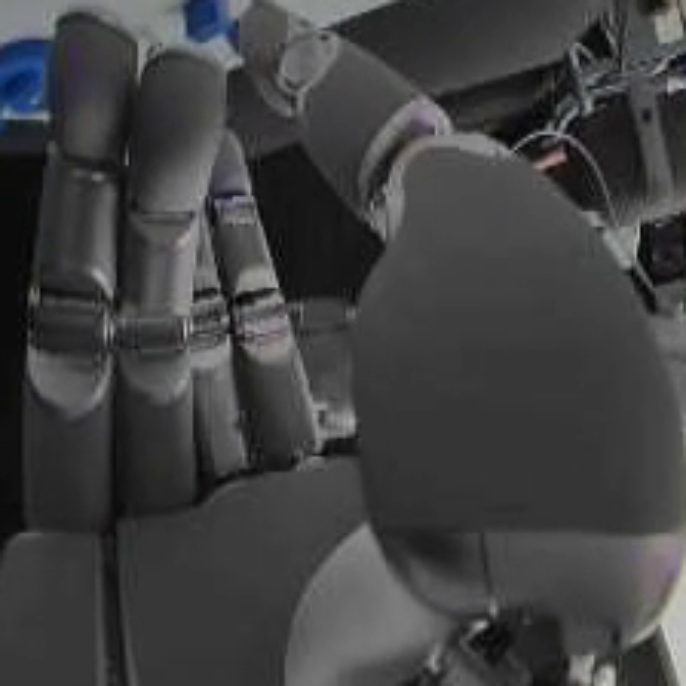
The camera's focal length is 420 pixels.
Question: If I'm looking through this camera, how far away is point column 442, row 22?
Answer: 315 mm

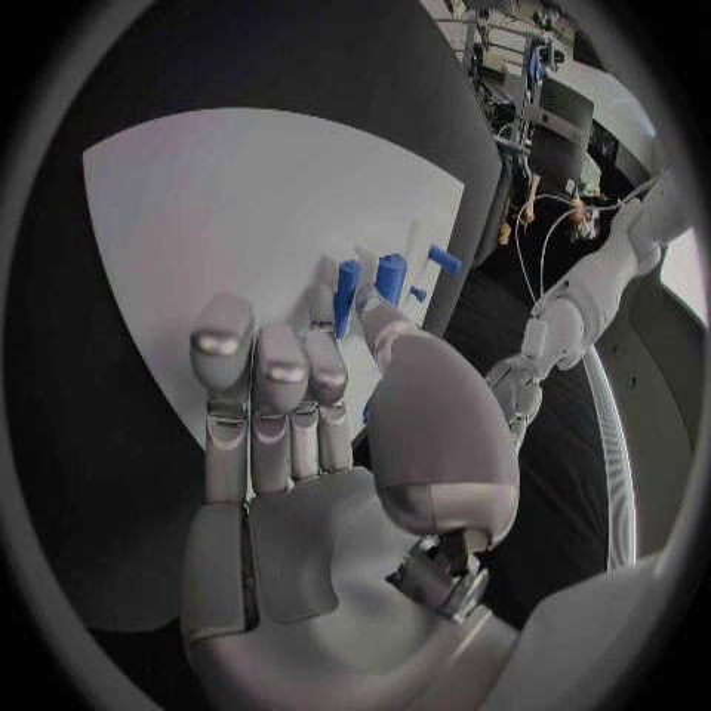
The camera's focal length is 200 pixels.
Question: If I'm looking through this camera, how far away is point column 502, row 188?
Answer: 905 mm

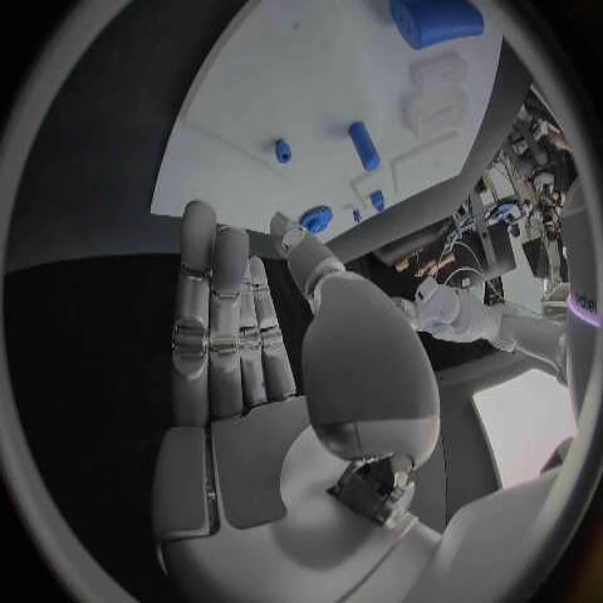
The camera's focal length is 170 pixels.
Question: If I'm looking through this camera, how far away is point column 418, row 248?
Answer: 1288 mm

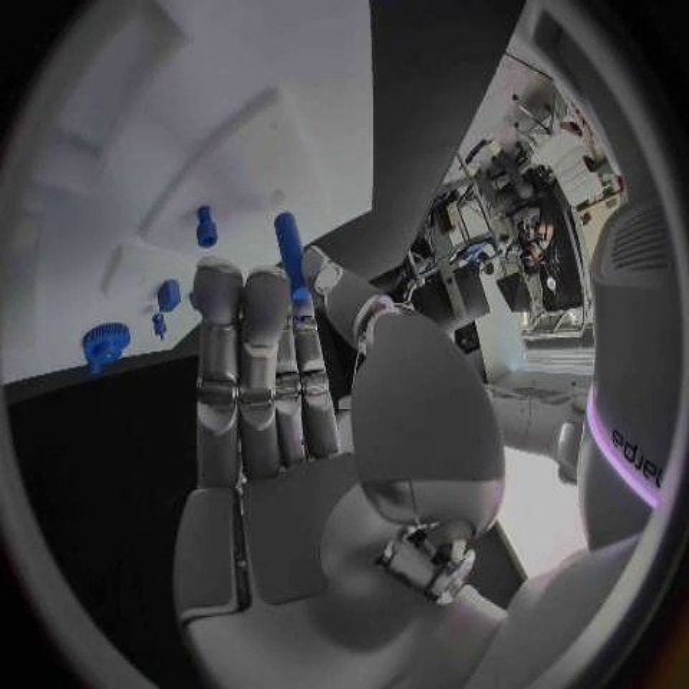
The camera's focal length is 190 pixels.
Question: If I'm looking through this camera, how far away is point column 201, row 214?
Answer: 94 mm

